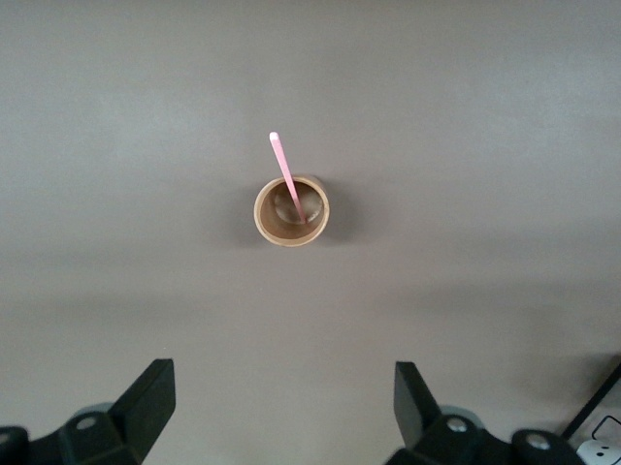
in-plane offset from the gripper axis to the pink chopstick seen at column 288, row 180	left 1.2 cm / up 8.8 cm
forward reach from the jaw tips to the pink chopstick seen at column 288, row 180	24.1 cm
